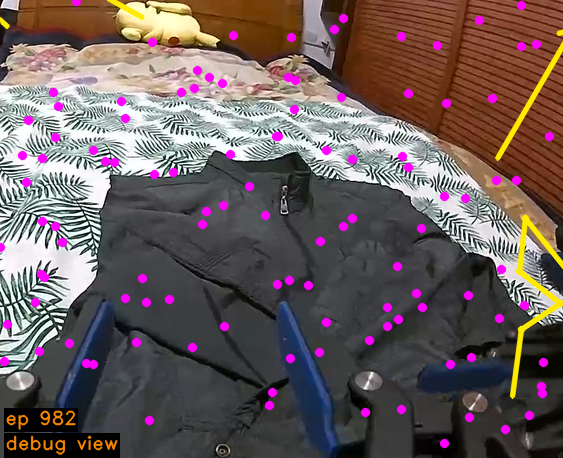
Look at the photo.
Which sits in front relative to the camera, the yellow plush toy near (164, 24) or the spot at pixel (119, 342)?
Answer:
spot at pixel (119, 342)
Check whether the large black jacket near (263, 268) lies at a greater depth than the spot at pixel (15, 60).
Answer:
no
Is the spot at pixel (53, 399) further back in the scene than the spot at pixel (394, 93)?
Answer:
no
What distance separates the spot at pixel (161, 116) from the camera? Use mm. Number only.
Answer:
813
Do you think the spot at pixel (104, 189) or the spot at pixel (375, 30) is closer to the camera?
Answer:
spot at pixel (104, 189)
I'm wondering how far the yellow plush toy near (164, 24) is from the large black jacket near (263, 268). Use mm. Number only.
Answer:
1445
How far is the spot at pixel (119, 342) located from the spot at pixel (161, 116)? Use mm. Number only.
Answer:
666
